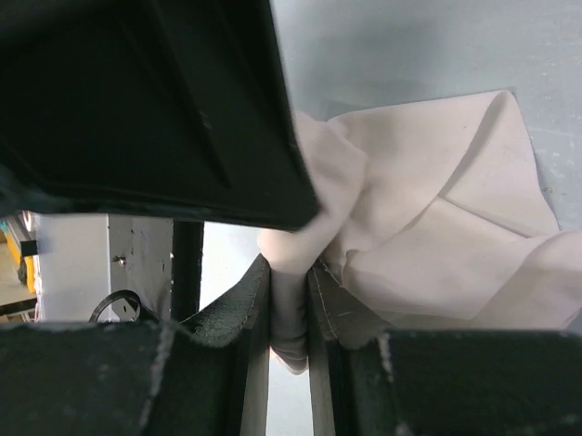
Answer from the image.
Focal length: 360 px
Say the depth of the spot at (183, 176). Give it in centimetres. Answer in JSON.
Answer:
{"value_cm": 8.4}
Say the depth of the spot at (325, 278). Give it in centimetres. Answer in JSON.
Answer:
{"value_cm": 11.2}
Say the depth of the spot at (104, 20). Give it in centimetres. Answer in JSON.
Answer:
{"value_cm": 6.4}
Say the depth of the spot at (533, 245). Give it in centimetres. Answer in JSON.
Answer:
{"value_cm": 9.6}
Say the depth of the spot at (367, 102). Give it in centimetres. Answer in JSON.
Answer:
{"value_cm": 12.9}
Say the depth of the spot at (50, 95). Give it in centimetres. Answer in JSON.
Answer:
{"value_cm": 6.2}
What's the camera's distance to the spot at (270, 176)? Give it in centimetres. Answer in JSON.
Answer:
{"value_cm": 10.2}
What's the as-the-crow-flies distance from the spot at (183, 176) to the spot at (50, 95)? Give it in centimetres. Answer in JSON.
Answer:
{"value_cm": 3.0}
